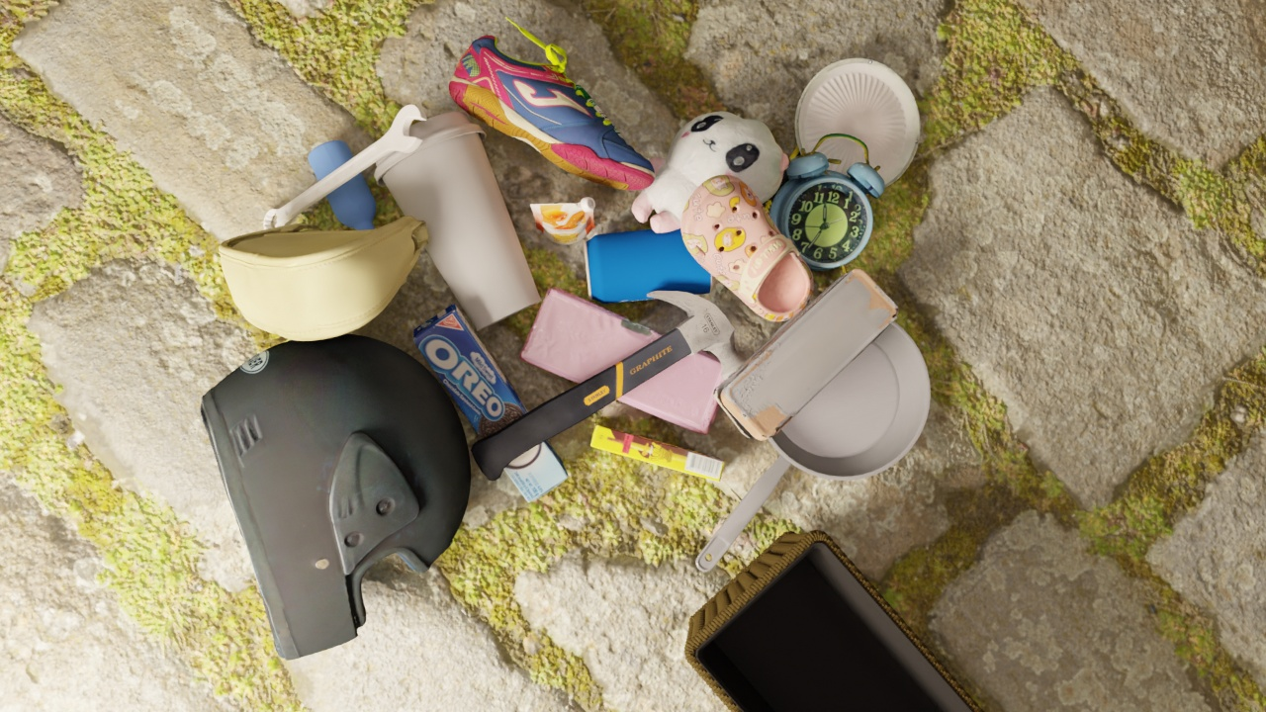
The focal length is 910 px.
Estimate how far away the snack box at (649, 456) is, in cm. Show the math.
Opposite edges: (591, 435), (722, 471)
Actual span across the line of sight ≈ 15.3 cm
Apparent span = √((722 - 591)² + (471 - 435)²) = 136 px
Distance from the camera = focal length · actual span / apparent span = 910 · 15.3 / 136 = 102.4 cm
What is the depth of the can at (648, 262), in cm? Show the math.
Opposite edges: (587, 285), (709, 273)
Actual span across the line of sight ≈ 13.9 cm
Apparent span = √((709 - 587)² + (285 - 273)²) = 123 px
Distance from the camera = focal length · actual span / apparent span = 910 · 13.9 / 123 = 102.8 cm
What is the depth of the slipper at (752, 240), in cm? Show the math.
Opposite edges: (696, 188), (794, 316)
Actual span across the line of sight ≈ 17.1 cm
Apparent span = √((794 - 696)² + (316 - 188)²) = 161 px
Distance from the camera = focal length · actual span / apparent span = 910 · 17.1 / 161 = 96.7 cm
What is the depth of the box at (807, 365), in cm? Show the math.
Opposite edges: (734, 423), (879, 286)
Actual span across the line of sight ≈ 21.6 cm
Apparent span = √((879 - 734)² + (423 - 286)²) = 199 px
Distance from the camera = focal length · actual span / apparent span = 910 · 21.6 / 199 = 98.8 cm
